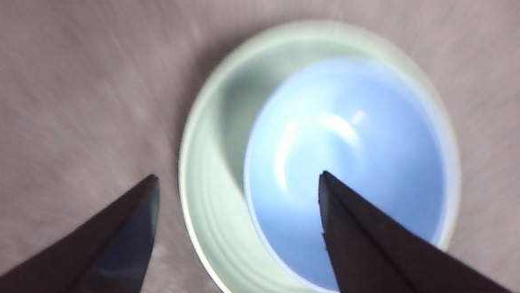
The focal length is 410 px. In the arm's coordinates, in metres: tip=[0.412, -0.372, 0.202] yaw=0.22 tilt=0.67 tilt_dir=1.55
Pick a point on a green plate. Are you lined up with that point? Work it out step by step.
Green plate: at (236, 261)
Spot straight below the gripper: (199, 197)
Offset right in the picture: about 0.026 m
Offset up in the picture: about -0.041 m
Picture right, in the arm's axes = (cos(yaw), sin(yaw)) = (cos(0.22), sin(0.22)) = (0.976, 0.218)
Picture up, in the arm's axes = (-sin(yaw), cos(yaw)) = (-0.218, 0.976)
Move = offset right * picture right + offset up * picture up = 0.026 * (0.976, 0.218) + (-0.041) * (-0.218, 0.976) = (0.034, -0.034) m
New position = tip + move = (0.412, -0.372) + (0.034, -0.034) = (0.446, -0.406) m
Distance to move = sqrt(0.034^2 + (-0.034)^2) = 0.048 m
Lined up (within 0.02 m)? 0.048 >= 0.02, so no
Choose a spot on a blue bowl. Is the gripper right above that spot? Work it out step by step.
Blue bowl: at (347, 117)
Spot straight below the gripper: (199, 197)
Offset right in the picture: about 0.112 m
Offset up in the picture: about 0.058 m
Picture right, in the arm's axes = (cos(yaw), sin(yaw)) = (cos(0.22), sin(0.22)) = (0.976, 0.218)
Picture up, in the arm's axes = (-sin(yaw), cos(yaw)) = (-0.218, 0.976)
Move = offset right * picture right + offset up * picture up = 0.112 * (0.976, 0.218) + 0.058 * (-0.218, 0.976) = (0.097, 0.081) m
New position = tip + move = (0.412, -0.372) + (0.097, 0.081) = (0.509, -0.291) m
Distance to move = sqrt(0.097^2 + 0.081^2) = 0.126 m
Lined up (within 0.02 m)? 0.126 >= 0.02, so no
